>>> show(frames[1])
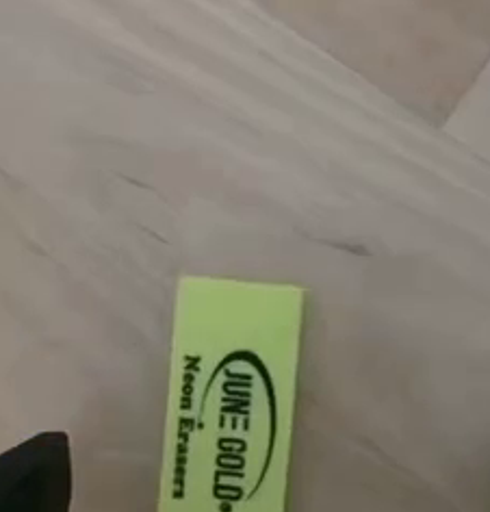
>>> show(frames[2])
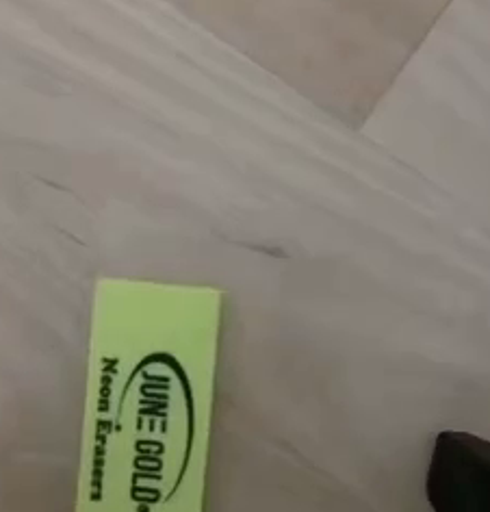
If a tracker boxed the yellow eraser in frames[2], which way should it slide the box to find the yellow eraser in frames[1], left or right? right
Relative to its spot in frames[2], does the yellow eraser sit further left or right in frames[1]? right
